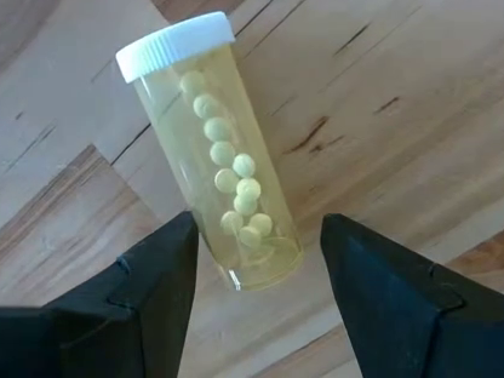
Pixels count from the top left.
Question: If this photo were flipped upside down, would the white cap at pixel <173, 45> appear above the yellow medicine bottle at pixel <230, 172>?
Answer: no

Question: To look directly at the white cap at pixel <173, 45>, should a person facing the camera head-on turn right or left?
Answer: right

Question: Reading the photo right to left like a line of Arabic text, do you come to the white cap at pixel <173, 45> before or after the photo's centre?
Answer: after

